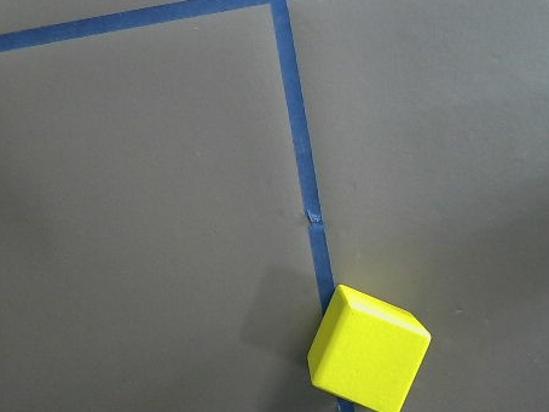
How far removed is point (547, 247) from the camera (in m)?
0.34

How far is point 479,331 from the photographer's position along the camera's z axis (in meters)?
0.34

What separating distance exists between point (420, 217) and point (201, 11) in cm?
17.7

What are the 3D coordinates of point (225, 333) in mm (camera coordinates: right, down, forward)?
(-30, 78, 343)

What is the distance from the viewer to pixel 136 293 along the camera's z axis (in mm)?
341

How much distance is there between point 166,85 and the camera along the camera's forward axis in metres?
0.33

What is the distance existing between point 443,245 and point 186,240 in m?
0.15

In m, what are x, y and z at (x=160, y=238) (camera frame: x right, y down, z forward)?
(-0.069, 0.019, 0.339)

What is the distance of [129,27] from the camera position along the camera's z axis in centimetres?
33.3

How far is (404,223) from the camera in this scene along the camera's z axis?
0.34 metres

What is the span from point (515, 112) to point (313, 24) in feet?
0.42

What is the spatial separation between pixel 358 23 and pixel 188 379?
23.7cm

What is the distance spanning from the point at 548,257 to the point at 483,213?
48mm

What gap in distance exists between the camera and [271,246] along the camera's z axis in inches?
13.35

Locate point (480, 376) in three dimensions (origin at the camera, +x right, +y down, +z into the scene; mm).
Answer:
(127, 104, 343)

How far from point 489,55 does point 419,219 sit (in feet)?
0.34

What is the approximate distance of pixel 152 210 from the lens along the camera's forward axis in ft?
1.11

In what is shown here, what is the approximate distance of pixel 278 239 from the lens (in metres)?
0.34
